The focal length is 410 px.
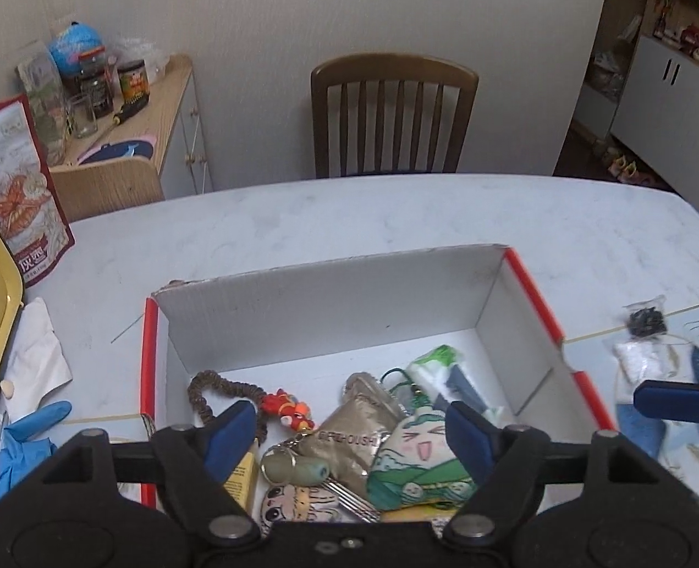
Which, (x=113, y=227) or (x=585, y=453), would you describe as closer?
(x=585, y=453)

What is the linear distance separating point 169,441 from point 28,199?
17.58 inches

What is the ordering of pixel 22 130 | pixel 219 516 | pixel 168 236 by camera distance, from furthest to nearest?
pixel 168 236, pixel 22 130, pixel 219 516

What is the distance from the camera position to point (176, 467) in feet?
0.254

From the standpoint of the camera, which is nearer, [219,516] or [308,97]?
[219,516]

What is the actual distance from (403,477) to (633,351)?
0.998 feet

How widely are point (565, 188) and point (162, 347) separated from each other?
0.613 metres

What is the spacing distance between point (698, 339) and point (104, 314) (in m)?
0.721

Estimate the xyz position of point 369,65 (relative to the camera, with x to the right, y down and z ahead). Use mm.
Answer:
(48, -554, 934)

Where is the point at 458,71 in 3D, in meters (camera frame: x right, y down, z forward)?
(0.282, -0.560, 0.946)

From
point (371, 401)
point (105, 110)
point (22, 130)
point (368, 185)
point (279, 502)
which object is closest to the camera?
point (279, 502)

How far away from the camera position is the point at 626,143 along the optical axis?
2147mm

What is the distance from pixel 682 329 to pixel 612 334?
135 mm

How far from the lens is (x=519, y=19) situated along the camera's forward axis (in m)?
0.978

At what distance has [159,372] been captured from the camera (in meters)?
0.237

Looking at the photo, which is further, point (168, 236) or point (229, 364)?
point (168, 236)

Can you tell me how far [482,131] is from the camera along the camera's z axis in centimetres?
126.7

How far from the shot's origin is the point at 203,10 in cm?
80.9

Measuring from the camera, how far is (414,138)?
3.648ft

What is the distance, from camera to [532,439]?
93mm

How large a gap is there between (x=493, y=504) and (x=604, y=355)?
39.5 cm

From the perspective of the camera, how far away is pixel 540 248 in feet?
1.575

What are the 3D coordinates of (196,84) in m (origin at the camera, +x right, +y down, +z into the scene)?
(-0.406, -0.536, 0.949)
